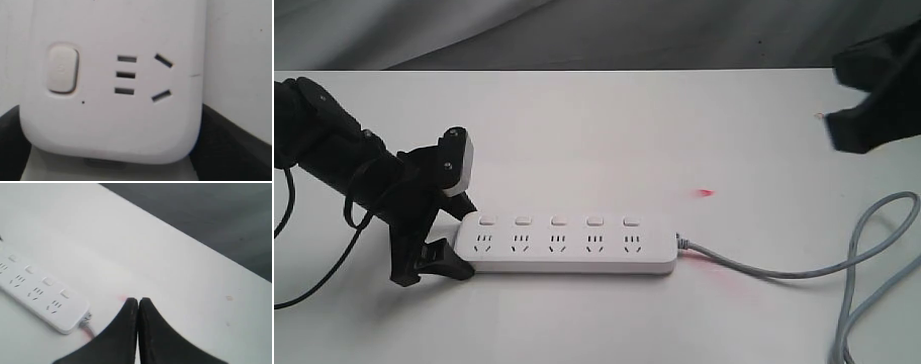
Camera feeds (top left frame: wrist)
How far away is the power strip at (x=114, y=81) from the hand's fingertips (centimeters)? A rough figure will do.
3 centimeters
